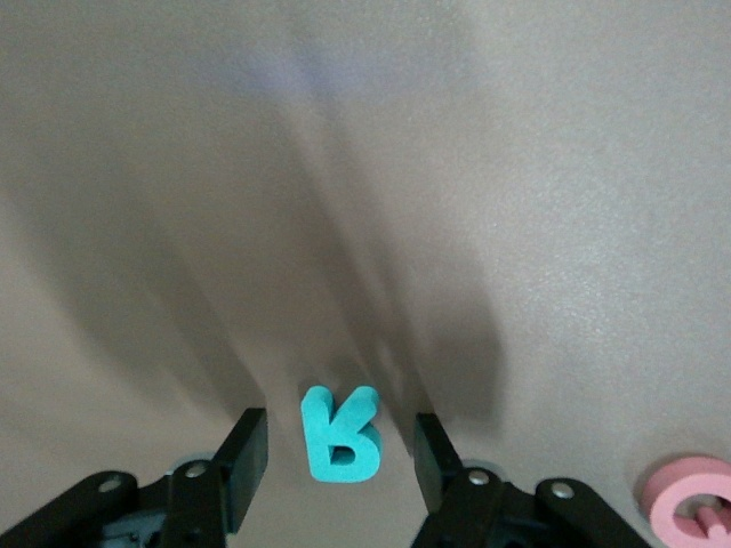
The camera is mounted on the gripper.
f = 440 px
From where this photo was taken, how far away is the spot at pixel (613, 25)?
Approximately 4.3 inches.
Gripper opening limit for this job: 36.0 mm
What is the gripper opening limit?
The gripper opening limit is 36.0 mm.
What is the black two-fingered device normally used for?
gripping and picking up objects
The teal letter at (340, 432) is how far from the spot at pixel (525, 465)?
Approximately 2.5 inches.
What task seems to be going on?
The gripper seems to be picking up or placing a small letter-shaped piece.
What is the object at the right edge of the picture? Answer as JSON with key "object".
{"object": "pink ring-shaped piece with a short bar"}
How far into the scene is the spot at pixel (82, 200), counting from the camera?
Approximately 5.6 inches.
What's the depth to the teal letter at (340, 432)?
Approximately 5.8 inches.
